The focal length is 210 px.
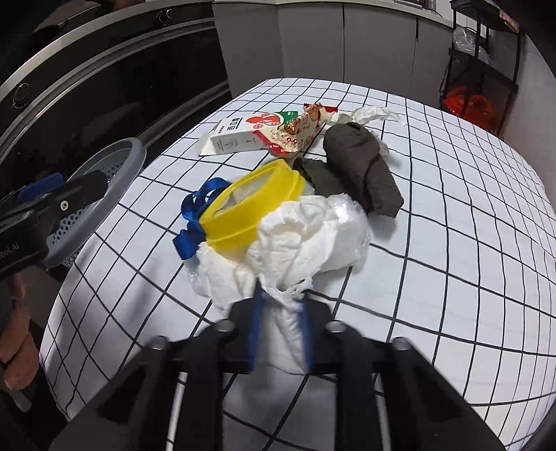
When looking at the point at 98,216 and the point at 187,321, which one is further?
the point at 98,216

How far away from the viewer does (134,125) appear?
432 millimetres

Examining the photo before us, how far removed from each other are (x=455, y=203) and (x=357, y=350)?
0.639 feet

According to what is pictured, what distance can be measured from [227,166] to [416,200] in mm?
195

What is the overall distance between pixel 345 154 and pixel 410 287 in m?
0.105

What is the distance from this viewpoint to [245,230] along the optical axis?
111mm

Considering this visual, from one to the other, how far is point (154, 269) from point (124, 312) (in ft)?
0.154

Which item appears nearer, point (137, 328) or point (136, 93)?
point (137, 328)

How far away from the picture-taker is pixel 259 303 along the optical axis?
9.5 centimetres

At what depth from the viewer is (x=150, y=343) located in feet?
0.207

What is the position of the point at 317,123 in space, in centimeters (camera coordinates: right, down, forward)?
(4.2, -12.5, 20.9)

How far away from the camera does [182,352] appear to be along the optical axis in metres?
0.067

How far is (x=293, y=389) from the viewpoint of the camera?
0.099 meters

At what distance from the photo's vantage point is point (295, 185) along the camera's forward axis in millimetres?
120

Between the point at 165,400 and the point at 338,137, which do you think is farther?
the point at 338,137

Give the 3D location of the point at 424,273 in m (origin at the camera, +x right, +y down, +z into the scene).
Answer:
(0.106, 0.027, 0.128)

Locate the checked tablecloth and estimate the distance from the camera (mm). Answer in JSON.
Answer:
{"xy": [452, 243], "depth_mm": 138}

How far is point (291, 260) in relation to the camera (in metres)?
0.098
